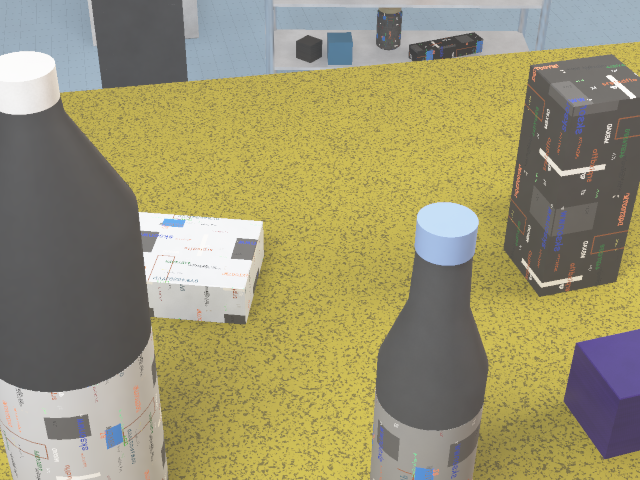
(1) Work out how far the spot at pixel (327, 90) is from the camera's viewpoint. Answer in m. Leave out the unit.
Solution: 1.096
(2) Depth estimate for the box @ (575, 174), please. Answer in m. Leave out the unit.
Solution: 0.751
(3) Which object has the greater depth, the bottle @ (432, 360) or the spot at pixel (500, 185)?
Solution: spot at pixel (500, 185)
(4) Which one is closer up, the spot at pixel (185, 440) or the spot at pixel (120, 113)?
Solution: spot at pixel (185, 440)
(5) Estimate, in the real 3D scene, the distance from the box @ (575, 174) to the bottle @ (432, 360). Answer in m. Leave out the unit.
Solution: 0.285
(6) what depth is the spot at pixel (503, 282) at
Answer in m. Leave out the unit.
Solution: 0.831
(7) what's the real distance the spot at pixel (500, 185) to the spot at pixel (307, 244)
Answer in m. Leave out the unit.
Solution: 0.202
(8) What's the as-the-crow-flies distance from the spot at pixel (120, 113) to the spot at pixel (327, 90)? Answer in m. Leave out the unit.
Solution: 0.220
